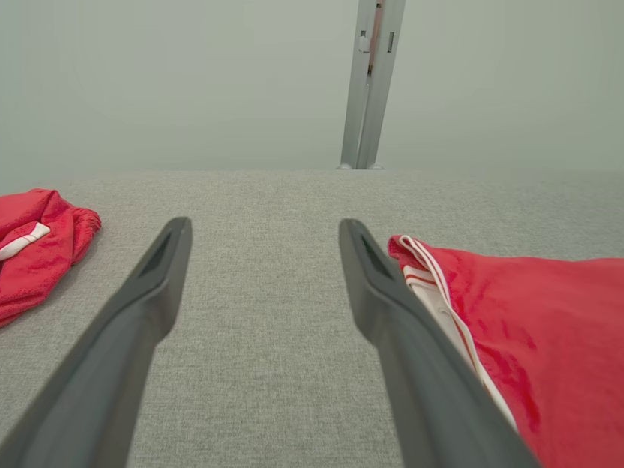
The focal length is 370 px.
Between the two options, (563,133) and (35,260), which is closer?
(35,260)

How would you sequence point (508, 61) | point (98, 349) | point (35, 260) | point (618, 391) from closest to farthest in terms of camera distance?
point (98, 349) < point (618, 391) < point (35, 260) < point (508, 61)

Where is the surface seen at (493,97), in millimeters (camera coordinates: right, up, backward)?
(347, 267, -747)

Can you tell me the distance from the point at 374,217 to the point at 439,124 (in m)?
0.49

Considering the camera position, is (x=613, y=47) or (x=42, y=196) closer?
(x=42, y=196)

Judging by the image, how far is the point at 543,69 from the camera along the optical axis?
728 mm

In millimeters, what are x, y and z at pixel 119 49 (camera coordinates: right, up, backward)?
(-347, 338, -598)

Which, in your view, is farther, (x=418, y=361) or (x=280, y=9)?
(x=280, y=9)

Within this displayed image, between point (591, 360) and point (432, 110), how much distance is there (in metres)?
0.61

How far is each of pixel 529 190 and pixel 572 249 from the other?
0.397ft

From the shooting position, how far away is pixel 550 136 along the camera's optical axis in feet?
2.66

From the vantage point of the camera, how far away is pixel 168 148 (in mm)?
719

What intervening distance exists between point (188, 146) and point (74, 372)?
734mm

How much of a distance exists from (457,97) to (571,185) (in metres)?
0.33

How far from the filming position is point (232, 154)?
74.6cm

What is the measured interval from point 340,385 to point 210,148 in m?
0.61

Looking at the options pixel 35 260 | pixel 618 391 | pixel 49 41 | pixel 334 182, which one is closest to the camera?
pixel 618 391

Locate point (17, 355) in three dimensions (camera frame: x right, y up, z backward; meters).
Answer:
(-0.191, -0.081, -0.213)

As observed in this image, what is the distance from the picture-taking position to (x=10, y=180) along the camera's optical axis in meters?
0.71

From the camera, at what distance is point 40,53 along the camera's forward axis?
22.80 inches

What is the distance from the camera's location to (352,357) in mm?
240

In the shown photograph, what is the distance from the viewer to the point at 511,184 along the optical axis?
46.6 centimetres

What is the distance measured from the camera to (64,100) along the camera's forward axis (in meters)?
0.63
